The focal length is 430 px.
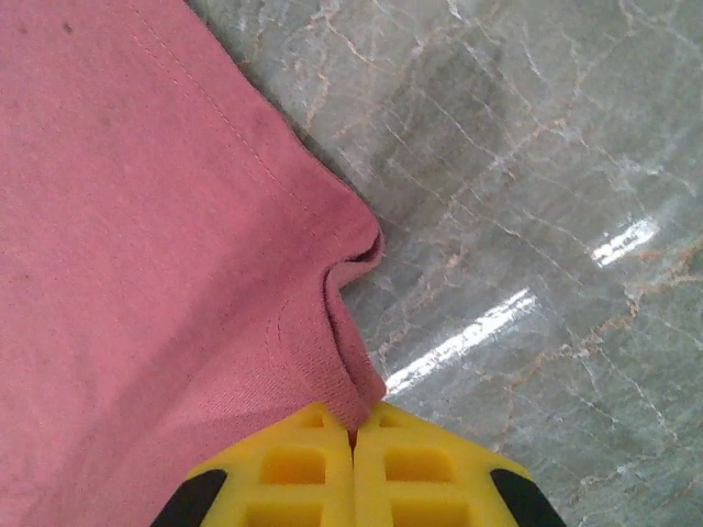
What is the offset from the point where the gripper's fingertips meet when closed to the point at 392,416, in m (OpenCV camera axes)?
(0.007, -0.005, -0.011)

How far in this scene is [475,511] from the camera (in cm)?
5.6

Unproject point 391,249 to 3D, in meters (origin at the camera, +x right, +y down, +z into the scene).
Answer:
(0.012, -0.003, 0.146)

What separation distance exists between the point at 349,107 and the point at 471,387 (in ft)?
0.355

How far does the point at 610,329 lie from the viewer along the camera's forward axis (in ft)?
0.463

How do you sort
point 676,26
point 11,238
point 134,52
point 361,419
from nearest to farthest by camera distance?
point 361,419, point 676,26, point 134,52, point 11,238

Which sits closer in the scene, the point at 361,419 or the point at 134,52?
the point at 361,419

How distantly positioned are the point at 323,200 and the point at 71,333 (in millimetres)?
133

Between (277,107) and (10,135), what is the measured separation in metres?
0.106

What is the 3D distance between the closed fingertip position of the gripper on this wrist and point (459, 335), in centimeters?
7.0

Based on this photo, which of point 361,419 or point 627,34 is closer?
point 361,419

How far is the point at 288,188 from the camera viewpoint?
142 mm

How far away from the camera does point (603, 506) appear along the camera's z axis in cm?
16.8

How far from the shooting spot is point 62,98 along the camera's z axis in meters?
0.149

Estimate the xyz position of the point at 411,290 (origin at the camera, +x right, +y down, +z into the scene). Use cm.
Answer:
(1.9, 1.1, 15.0)

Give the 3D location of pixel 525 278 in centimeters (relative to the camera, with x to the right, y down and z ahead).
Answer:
(5.6, 0.6, 14.0)

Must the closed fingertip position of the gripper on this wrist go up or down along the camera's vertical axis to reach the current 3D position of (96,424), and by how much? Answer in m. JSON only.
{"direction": "down", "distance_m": 0.043}

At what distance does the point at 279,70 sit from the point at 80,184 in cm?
9.0

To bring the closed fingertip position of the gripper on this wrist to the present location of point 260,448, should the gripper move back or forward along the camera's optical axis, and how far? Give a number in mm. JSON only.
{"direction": "back", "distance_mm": 23}

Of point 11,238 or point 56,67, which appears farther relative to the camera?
point 11,238

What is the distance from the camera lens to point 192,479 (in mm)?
62

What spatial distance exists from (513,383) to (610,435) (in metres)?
0.040

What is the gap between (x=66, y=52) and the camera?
14.2 cm

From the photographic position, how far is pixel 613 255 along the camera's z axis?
132mm

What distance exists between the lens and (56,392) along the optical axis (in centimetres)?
20.1

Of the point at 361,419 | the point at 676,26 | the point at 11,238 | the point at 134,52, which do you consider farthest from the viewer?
the point at 11,238

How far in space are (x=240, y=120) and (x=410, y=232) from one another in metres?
0.066
